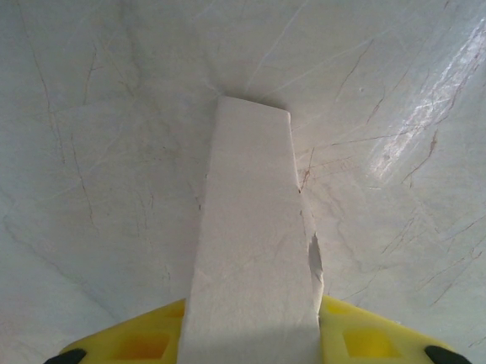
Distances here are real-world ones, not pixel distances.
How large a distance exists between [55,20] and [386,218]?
0.549 feet

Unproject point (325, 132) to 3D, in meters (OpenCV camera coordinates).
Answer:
(0.035, -0.021, 0.138)

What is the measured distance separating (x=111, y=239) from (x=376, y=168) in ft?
0.512

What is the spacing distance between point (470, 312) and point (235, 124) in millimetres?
217

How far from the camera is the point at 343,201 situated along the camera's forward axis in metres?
0.163

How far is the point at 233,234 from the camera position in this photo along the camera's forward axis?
0.256 ft

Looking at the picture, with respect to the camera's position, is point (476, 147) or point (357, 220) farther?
point (357, 220)

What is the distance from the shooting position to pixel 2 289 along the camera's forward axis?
25.7 centimetres

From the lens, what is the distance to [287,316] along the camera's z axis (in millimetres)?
66

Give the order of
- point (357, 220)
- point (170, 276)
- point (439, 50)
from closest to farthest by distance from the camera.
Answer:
1. point (439, 50)
2. point (357, 220)
3. point (170, 276)

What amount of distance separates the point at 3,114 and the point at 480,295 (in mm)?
283

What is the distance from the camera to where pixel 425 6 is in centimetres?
10.4

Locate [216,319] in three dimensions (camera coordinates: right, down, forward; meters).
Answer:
(-0.005, 0.027, 0.064)

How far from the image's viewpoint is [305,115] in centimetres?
13.4

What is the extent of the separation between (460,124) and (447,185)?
33mm

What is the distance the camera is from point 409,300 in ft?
0.710

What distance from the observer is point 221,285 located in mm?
68

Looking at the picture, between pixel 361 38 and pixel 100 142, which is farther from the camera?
pixel 100 142

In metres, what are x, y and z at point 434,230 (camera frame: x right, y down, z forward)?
(0.100, 0.025, 0.171)

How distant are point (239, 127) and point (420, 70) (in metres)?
0.068

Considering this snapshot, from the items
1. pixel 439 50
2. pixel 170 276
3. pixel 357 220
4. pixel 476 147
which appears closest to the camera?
pixel 439 50

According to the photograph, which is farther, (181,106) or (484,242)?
(484,242)

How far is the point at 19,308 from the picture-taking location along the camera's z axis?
27.9 centimetres
